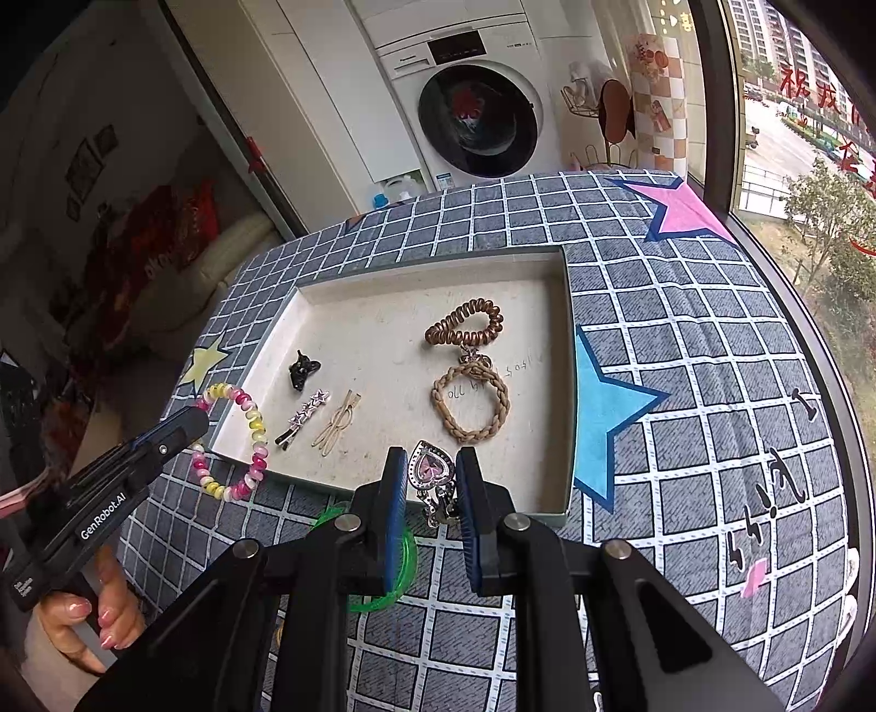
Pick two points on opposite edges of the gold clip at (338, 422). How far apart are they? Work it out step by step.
Physical span ≈ 5.5 cm
Edge pixels: (320, 449), (359, 393)
Span in the image = sqrt((359 - 320)^2 + (449 - 393)^2) = 68 px
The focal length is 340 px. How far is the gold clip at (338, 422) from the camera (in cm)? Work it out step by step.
Depth = focal length * physical span / span in the image = 340 * 5.5 / 68 = 27.5 cm
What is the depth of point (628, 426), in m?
0.183
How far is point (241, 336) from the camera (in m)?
0.412
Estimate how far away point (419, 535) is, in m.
0.191
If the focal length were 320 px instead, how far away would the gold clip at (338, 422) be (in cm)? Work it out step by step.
Depth = focal length * physical span / span in the image = 320 * 5.5 / 68 = 25.9 cm
